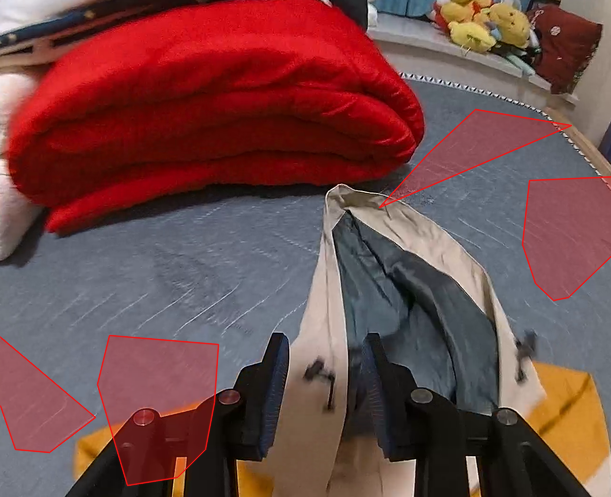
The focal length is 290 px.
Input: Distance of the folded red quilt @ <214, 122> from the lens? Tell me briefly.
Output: Approximately 0.267 m.
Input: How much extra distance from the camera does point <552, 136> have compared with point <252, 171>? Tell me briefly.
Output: The gap is 0.301 m.
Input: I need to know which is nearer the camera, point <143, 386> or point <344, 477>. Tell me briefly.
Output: Point <344, 477> is nearer.
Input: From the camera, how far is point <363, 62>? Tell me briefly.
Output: It's about 0.256 m away.
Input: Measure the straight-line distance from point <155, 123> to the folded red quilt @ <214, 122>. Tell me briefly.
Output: The distance is about 0.062 m.
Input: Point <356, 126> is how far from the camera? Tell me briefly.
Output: Maybe 0.295 m.
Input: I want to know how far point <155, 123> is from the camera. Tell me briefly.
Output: That's 0.250 m.
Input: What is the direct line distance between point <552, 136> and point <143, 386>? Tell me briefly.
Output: Looks like 1.176 m.
